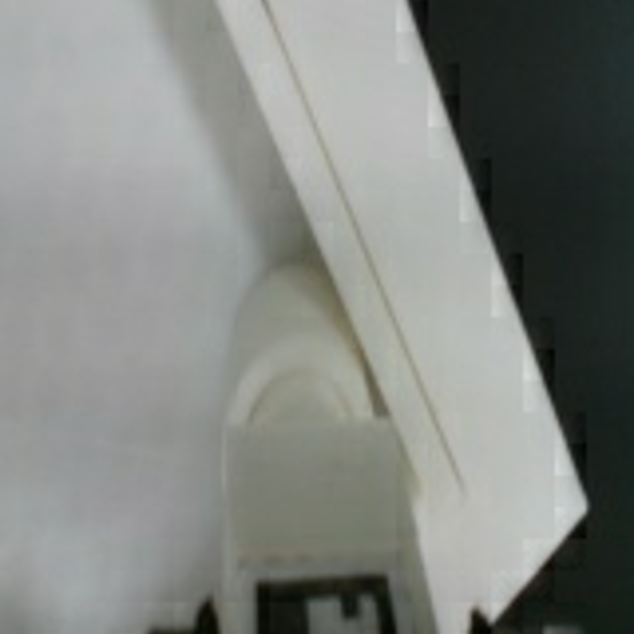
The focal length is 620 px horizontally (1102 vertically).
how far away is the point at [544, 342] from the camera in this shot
About 6.4 in.
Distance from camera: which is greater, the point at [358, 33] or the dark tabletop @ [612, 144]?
The dark tabletop @ [612, 144].
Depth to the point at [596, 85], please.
About 5.9 in.
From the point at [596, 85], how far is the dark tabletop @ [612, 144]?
About 0.4 in.
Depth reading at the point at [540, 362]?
About 6.5 in.
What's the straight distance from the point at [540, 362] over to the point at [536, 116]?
About 1.4 in.
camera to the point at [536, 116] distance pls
About 6.0 in.
